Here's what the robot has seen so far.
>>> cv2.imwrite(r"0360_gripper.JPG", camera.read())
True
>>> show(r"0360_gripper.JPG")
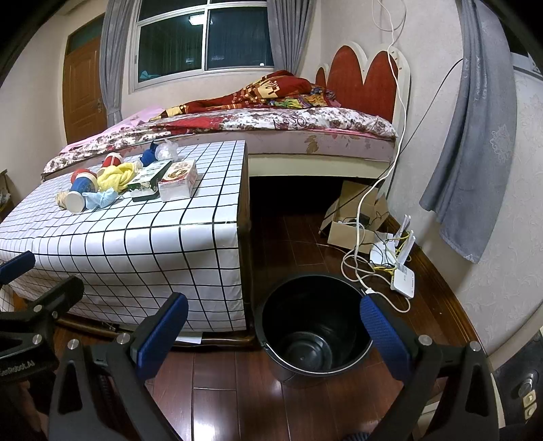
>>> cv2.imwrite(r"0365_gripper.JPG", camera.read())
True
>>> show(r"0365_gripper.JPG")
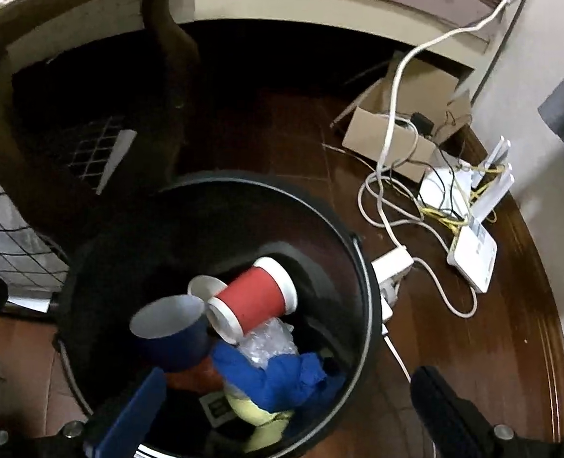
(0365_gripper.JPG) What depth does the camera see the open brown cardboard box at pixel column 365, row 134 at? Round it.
About 62cm from the camera.

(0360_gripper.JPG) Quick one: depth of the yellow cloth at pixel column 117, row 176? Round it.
The depth is 34cm.

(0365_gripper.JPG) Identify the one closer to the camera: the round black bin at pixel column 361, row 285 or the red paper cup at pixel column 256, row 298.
The round black bin is nearer the lens.

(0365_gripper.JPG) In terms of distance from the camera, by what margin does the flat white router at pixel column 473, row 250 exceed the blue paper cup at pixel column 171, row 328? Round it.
24cm behind.

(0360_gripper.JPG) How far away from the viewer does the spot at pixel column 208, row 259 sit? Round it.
It's 28cm away.

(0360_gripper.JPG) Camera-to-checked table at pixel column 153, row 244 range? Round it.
About 25cm from the camera.

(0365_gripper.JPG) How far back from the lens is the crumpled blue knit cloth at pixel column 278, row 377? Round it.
Estimated at 24cm.

